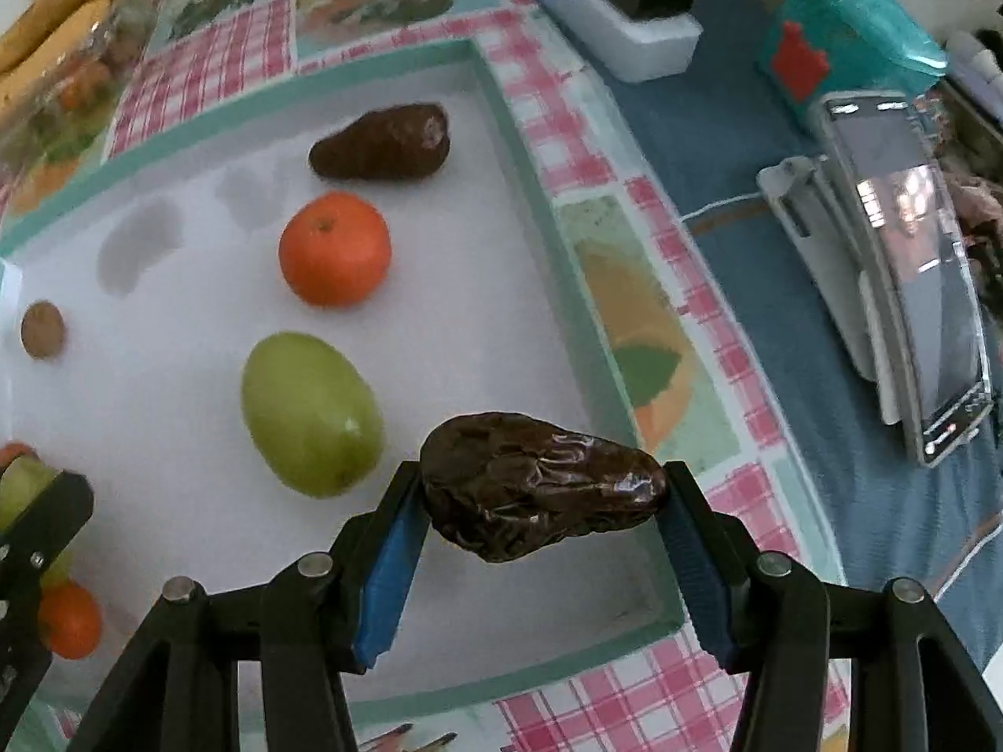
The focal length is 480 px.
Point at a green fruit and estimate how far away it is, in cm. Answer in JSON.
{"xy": [311, 416], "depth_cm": 11.5}
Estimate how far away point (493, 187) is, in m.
0.180
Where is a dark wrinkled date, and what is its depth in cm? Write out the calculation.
Position in the image: (508, 483)
Opposite edges: (425, 498), (655, 460)
Apparent size = √((655 − 425)² + (498 − 460)²) = 233 px
Actual size ≈ 5.3 cm
Distance = focal length × actual size / apparent size = 480 × 5.3 / 233 = 10.9 cm
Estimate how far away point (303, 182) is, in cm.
17.5
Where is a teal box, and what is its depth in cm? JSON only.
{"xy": [839, 33], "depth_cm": 16.0}
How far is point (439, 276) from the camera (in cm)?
16.7
